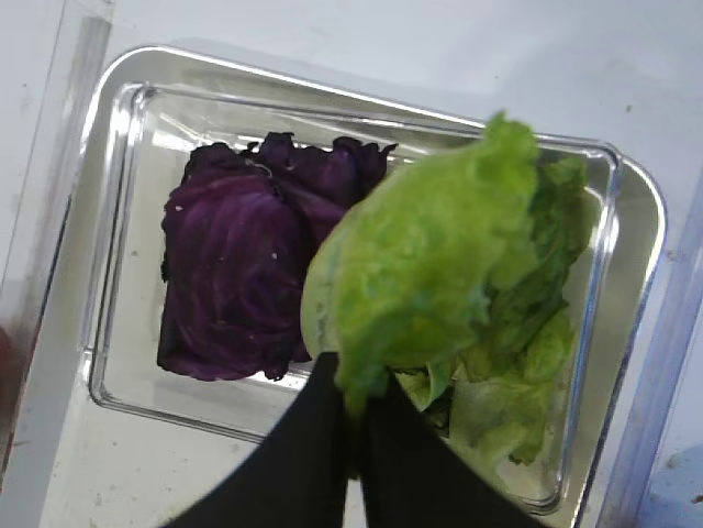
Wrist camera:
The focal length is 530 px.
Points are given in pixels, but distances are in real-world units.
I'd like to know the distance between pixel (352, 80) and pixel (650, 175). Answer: 5.5 in.
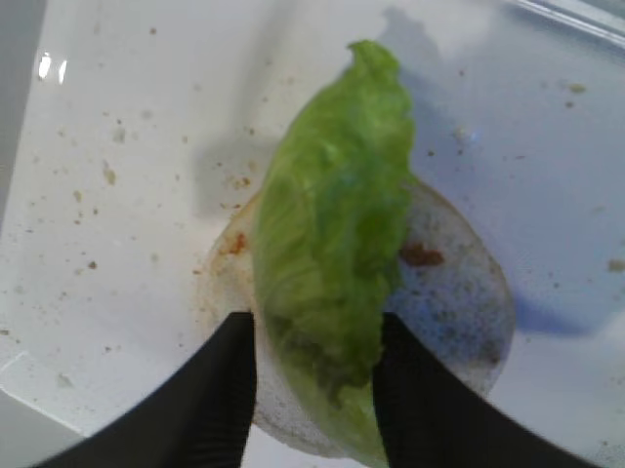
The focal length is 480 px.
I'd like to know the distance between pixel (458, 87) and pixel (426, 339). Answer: 2.6 in.
